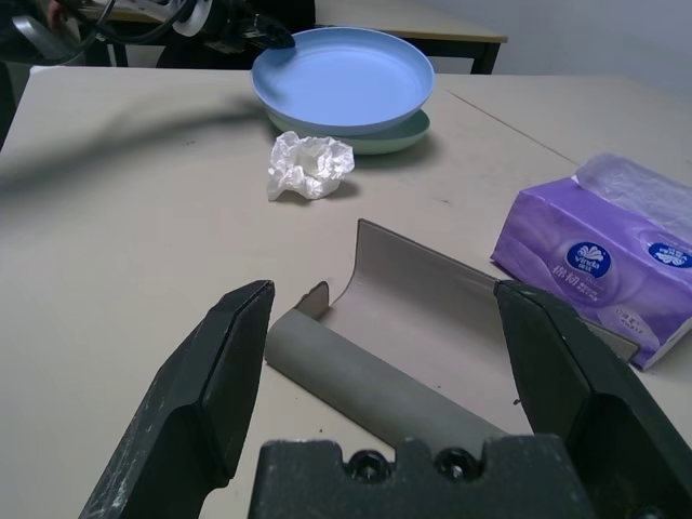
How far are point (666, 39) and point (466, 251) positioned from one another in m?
1.219

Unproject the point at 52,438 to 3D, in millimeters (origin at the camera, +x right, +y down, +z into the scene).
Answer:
(-122, 75, 178)

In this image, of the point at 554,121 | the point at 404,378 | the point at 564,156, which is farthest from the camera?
the point at 554,121

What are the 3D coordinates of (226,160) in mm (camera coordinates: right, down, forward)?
(-110, -96, 409)

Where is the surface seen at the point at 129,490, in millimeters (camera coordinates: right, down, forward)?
(-31, 34, 63)

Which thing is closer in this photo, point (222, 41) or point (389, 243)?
point (389, 243)

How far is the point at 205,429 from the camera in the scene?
3.09 inches

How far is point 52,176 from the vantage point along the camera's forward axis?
34.5 cm

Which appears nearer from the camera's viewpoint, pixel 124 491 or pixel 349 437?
pixel 124 491

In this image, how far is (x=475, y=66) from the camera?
1437mm

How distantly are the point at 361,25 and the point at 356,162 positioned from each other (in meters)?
0.904

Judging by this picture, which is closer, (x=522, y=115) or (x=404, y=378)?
(x=404, y=378)

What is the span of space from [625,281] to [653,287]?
0.014 m

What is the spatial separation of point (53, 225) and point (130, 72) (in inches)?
15.10

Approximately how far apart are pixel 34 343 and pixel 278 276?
0.137m

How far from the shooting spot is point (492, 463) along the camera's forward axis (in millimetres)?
59

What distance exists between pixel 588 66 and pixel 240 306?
156.3cm

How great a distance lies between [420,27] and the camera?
1.284m

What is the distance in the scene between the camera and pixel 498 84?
2.691 feet

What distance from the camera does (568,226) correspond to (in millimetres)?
268

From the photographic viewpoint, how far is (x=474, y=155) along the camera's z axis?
1.652ft

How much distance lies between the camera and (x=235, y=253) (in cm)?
29.5

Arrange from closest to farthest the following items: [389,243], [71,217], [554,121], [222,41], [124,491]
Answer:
[124,491] → [389,243] → [71,217] → [222,41] → [554,121]
